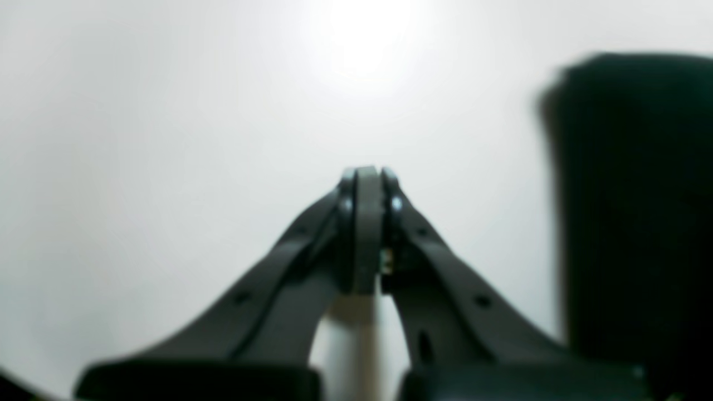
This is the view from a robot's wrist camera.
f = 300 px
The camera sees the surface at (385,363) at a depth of 12.9 cm.
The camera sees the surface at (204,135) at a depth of 11.9 cm.
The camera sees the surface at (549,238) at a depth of 13.7 cm.
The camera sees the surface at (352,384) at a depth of 12.8 cm.
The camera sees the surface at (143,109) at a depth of 11.6 cm.
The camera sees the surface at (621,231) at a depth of 13.6 cm.
